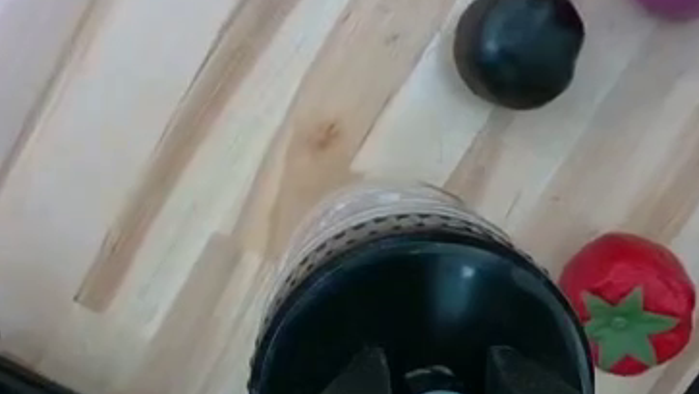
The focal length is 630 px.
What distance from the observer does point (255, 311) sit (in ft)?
1.067

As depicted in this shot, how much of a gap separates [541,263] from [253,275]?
15.1 cm

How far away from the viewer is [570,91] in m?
0.314

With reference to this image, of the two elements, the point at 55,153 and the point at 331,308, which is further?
the point at 55,153

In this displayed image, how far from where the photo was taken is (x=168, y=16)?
30.3 centimetres

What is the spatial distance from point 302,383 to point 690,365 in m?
0.312

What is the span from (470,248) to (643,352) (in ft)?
0.688

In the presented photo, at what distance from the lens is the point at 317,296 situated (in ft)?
0.363

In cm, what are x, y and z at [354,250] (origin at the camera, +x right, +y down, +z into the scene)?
(0.1, 1.0, 11.3)

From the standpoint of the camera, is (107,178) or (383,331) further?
(107,178)

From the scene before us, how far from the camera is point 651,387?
339mm

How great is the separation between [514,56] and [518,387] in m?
0.206

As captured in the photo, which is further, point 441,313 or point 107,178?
point 107,178

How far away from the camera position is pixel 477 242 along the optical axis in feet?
0.369

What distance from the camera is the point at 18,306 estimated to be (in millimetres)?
320

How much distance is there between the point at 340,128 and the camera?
12.34 inches

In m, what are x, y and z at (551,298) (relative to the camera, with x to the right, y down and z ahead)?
(0.038, 0.019, 0.113)

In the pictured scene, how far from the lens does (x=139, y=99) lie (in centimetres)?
30.8

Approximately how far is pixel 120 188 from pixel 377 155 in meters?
0.127

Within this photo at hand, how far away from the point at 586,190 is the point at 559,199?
0.59 inches

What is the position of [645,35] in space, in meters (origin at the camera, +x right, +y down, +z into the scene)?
(0.148, -0.080, 0.312)
